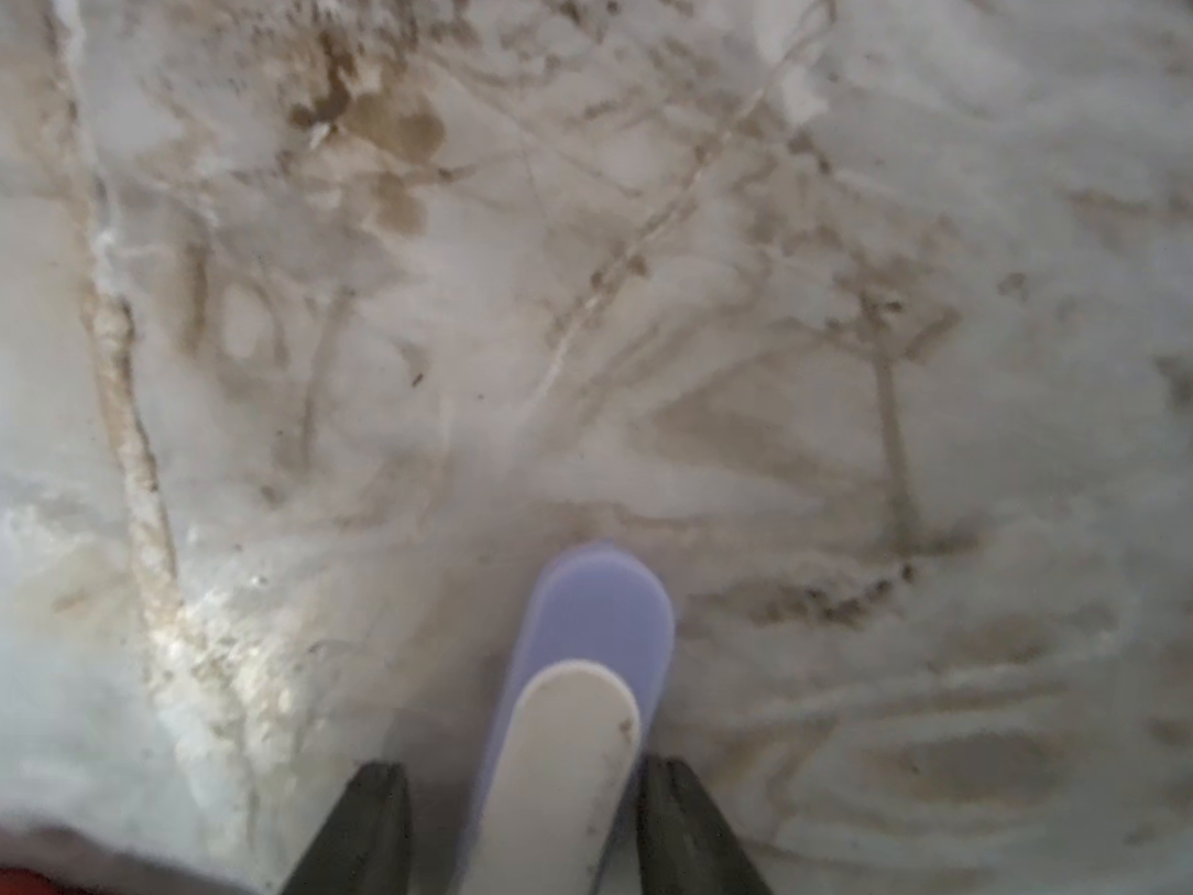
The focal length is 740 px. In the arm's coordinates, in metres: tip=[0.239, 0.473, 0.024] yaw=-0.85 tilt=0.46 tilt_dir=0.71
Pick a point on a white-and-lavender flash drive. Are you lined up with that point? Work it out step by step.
White-and-lavender flash drive: pixel (560, 807)
Spot straight below the gripper: (533, 801)
Gap right in the image: about 0.003 m
Gap up in the image: about 0.003 m
Image right, in the arm's axes = (cos(yaw), sin(yaw)) = (cos(-0.85), sin(-0.85)) = (0.660, -0.751)
Image up, in the arm's axes = (-sin(yaw), cos(yaw)) = (0.751, 0.660)
Move = gap right * image right + gap up * image up = 0.003 * (0.660, -0.751) + 0.003 * (0.751, 0.660) = (0.004, 0.000) m
Goal = tip + move = (0.239, 0.473) + (0.004, 0.000) = (0.243, 0.473) m
Distance to move = sqrt(0.004^2 + 0.000^2) = 0.004 m
Lined up (within 0.02 m)? 0.004 < 0.02, so yes
